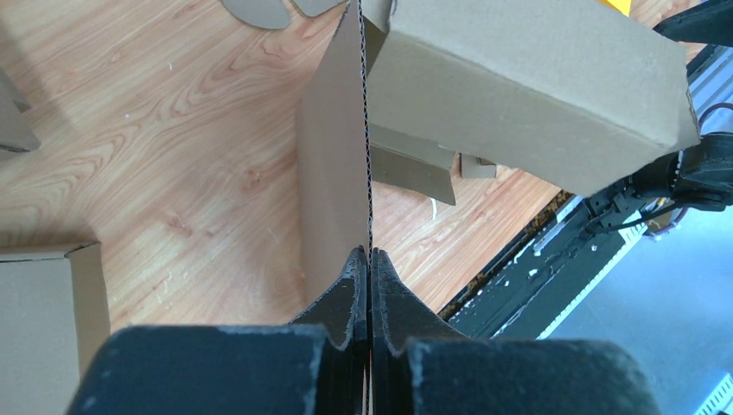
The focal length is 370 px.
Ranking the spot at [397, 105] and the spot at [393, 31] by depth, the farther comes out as the spot at [397, 105].
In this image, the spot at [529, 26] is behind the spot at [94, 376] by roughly 15.2 centimeters.
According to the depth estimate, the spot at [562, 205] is 53.4 centimeters from the camera.
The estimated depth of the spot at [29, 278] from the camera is 30.1 centimeters.
